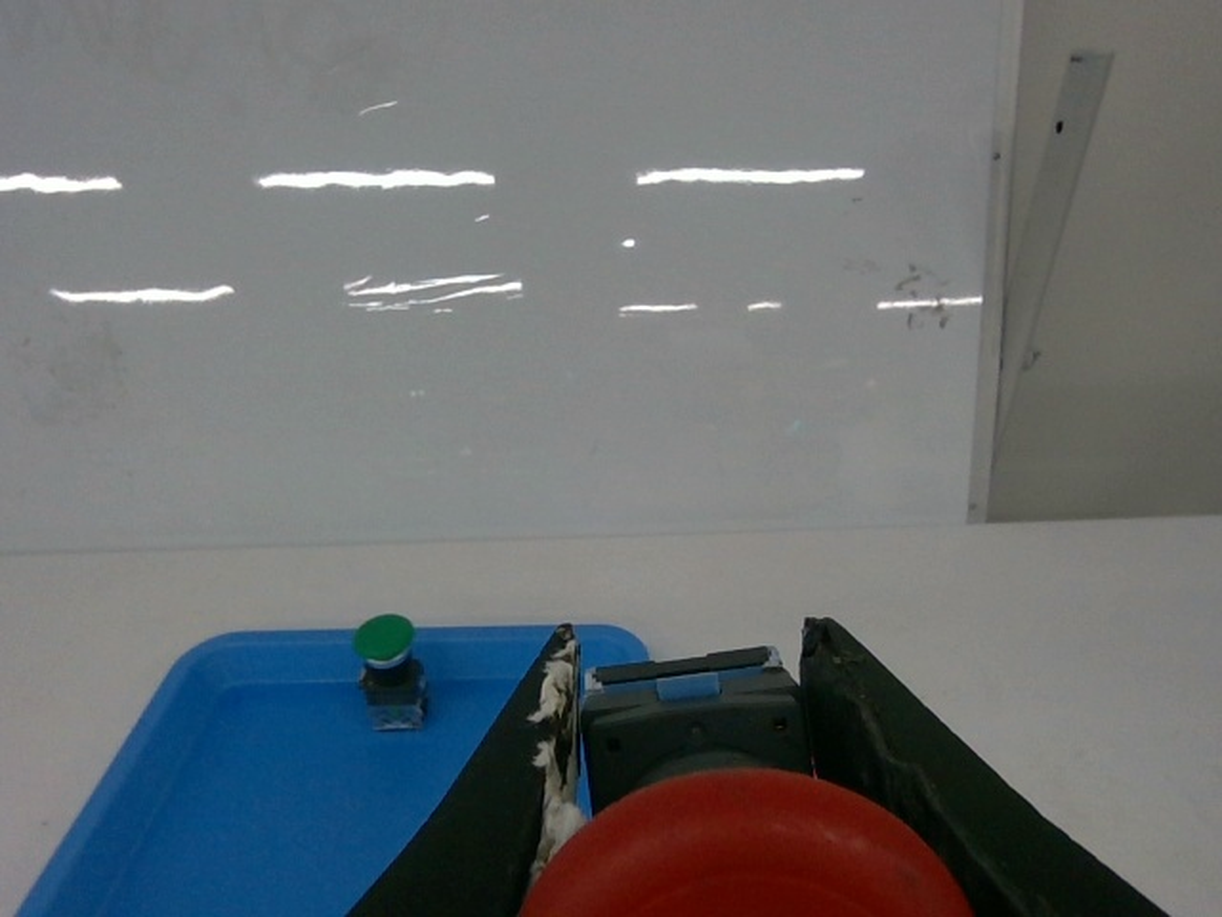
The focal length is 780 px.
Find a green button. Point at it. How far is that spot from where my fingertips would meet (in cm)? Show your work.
Where the fingertips would meet: at (697, 653), depth ≈ 10.0 cm
Green button: at (384, 639), depth ≈ 48.4 cm
Forward = object depth − fingertip depth = 48.4 − 10.0 = 38.4 cm
Right of the fingertips ≈ -16.2 cm
Down from the fingertips ≈ 7.8 cm
Distance = √(forward² + right² + down²) = √(38.4² + (-16.2)² + 7.8²) = 42.4 cm
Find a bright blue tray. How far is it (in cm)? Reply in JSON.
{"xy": [252, 797], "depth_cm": 47.5}
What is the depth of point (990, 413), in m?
0.73
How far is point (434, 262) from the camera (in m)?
0.66
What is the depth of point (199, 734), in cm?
51.4
